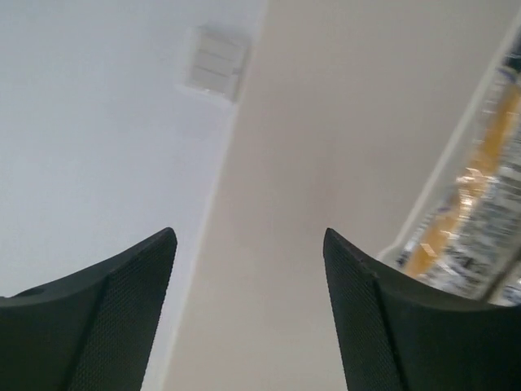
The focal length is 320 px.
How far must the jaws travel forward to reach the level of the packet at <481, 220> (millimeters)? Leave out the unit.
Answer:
22
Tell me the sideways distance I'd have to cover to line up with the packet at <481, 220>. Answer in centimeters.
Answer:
12.9 right
